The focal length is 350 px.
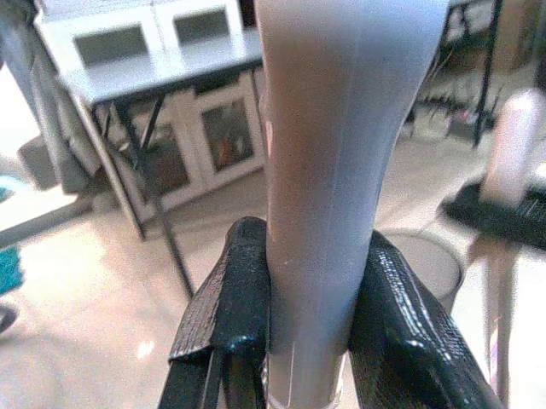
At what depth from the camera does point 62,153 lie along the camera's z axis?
123.1 centimetres

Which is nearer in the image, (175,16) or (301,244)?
(301,244)

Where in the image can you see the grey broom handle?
(328,170)

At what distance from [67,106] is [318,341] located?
4.477ft

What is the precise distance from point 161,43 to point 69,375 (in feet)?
3.23

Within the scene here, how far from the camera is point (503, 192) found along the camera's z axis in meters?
0.20

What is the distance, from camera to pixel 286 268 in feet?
0.22

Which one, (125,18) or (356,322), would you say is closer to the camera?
(356,322)

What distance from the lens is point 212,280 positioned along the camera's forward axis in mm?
65

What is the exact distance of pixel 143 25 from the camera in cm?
105.9

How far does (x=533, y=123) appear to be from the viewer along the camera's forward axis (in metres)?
0.19

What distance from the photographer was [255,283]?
6.3 centimetres

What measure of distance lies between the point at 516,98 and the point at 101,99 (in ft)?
2.06

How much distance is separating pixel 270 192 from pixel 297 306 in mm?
24

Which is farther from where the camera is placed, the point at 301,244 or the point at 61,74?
the point at 61,74

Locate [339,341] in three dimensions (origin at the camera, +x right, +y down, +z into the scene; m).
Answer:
(0.014, 0.029, 0.075)

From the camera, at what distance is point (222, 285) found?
62 millimetres

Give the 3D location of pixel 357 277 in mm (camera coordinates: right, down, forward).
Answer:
(16, 14, 67)
